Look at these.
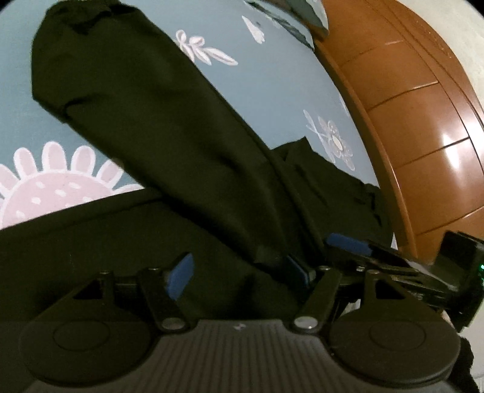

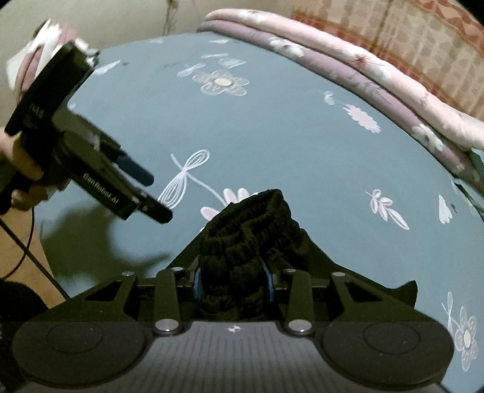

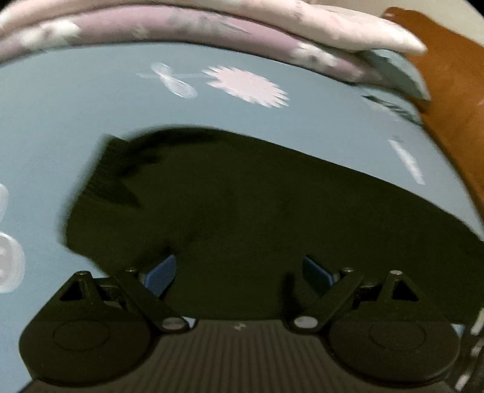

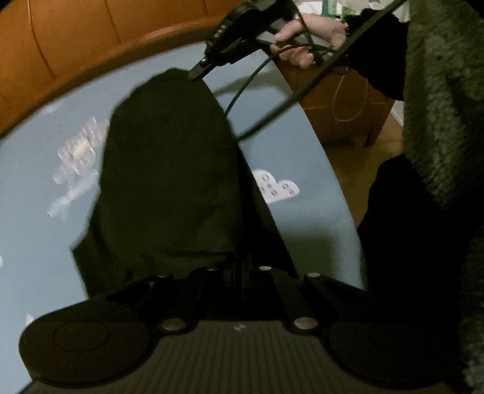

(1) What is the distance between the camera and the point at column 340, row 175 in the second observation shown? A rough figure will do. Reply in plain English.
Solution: Close to 43 cm.
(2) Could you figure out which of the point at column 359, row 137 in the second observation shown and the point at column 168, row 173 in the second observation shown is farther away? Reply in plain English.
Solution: the point at column 359, row 137 in the second observation shown
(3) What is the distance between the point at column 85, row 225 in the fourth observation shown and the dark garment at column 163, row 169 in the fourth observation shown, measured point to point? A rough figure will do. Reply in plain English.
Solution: They're about 16 cm apart.
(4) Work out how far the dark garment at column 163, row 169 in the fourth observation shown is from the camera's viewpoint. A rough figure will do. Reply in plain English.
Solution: That's 30 cm.
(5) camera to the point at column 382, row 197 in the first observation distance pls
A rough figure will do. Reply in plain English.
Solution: About 50 cm from the camera.
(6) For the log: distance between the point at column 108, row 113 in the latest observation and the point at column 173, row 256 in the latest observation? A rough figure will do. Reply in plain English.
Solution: ~39 cm
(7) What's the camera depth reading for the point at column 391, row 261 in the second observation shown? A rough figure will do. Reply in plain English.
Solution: 33 cm, roughly.
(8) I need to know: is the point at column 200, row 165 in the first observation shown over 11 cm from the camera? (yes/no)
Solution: yes
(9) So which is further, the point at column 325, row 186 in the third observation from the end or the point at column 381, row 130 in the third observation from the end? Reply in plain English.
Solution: The point at column 381, row 130 in the third observation from the end, I'd say.
